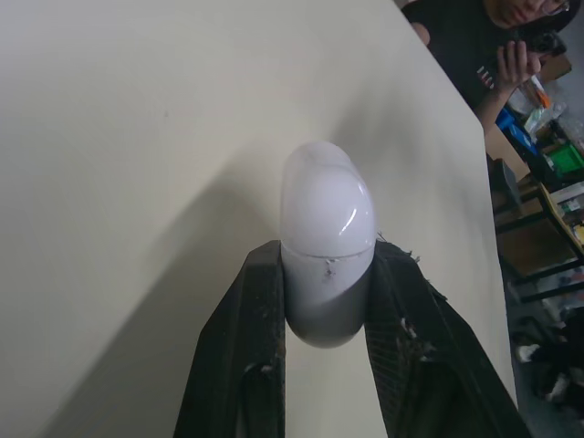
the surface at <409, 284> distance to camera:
6.8 centimetres
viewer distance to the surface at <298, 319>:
7.6 centimetres
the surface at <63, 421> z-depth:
7.3 centimetres
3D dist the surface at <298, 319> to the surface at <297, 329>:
0.3 centimetres
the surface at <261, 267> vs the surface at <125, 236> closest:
the surface at <261, 267>
